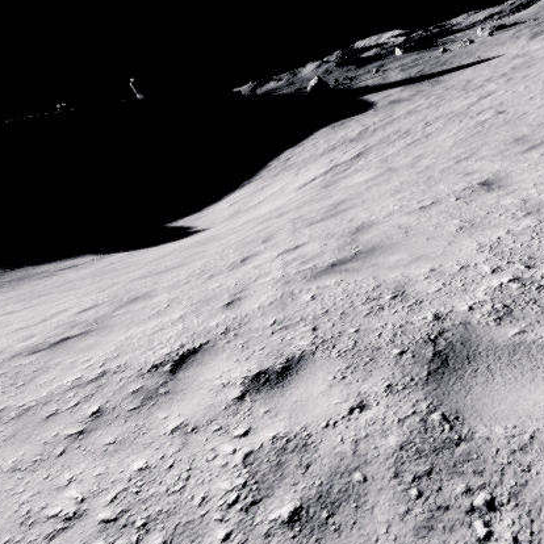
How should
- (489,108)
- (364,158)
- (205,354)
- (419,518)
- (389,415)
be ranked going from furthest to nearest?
(364,158) > (489,108) > (205,354) > (389,415) > (419,518)

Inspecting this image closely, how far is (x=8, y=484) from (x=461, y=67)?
6300 centimetres

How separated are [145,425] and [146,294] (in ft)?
16.1

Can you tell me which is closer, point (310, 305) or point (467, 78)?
point (310, 305)

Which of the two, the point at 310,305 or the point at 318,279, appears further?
the point at 318,279

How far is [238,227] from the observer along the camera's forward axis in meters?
15.2

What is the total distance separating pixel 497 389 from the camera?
2.51 m

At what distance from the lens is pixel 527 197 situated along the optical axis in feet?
18.9

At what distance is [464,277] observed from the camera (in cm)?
397

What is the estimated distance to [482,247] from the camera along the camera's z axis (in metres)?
4.53

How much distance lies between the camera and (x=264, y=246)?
855 cm

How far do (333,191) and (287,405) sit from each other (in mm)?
12265

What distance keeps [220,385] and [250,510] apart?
124 cm

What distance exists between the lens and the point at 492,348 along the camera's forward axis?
2.87m

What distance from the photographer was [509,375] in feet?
8.51

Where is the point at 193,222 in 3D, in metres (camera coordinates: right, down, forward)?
(-4.95, -3.11, 25.49)

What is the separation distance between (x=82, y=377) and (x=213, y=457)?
238cm

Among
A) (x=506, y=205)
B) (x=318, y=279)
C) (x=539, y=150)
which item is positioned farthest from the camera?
(x=539, y=150)

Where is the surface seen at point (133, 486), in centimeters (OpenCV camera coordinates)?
(-81, 122, 246)

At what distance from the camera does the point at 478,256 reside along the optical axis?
14.2ft

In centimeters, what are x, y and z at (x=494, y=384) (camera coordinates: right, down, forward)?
(117, 58, 255)

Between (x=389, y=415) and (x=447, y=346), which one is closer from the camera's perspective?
(x=389, y=415)

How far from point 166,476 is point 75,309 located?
22.0 feet
